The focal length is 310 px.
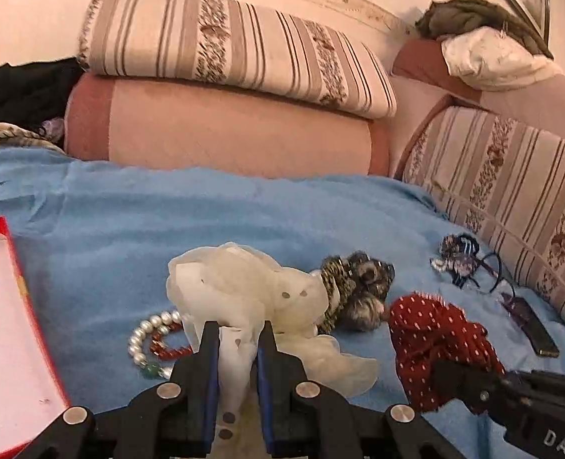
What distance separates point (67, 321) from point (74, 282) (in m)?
0.047

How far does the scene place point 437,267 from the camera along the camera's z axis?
481 millimetres

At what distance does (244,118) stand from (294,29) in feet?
0.975

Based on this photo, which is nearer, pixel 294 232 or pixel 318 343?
pixel 318 343

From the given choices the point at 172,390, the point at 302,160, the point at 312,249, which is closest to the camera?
the point at 172,390

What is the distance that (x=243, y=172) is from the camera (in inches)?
25.65

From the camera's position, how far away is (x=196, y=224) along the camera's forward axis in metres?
0.366

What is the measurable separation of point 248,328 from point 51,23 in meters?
0.944

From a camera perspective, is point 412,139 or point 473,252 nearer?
point 473,252

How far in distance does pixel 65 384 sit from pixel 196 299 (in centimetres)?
13.7

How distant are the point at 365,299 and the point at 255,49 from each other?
1.752 ft

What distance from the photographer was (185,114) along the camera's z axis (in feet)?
1.852

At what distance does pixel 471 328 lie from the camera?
0.486 ft

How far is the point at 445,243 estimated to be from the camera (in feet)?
1.741

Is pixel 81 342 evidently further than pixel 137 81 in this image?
No

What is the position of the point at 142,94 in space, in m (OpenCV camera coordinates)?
(-0.268, -0.276, 0.522)

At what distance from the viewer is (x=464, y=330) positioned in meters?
0.148

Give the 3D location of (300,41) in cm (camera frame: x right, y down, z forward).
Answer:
(5.9, -45.3, 64.0)

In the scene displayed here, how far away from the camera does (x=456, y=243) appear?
1.657 ft

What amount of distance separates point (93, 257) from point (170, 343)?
0.423 feet

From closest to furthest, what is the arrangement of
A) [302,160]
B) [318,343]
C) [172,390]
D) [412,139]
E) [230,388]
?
[172,390] → [230,388] → [318,343] → [302,160] → [412,139]

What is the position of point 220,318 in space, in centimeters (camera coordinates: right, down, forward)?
(-2.3, 3.4, 11.2)

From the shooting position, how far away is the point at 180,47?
0.480m
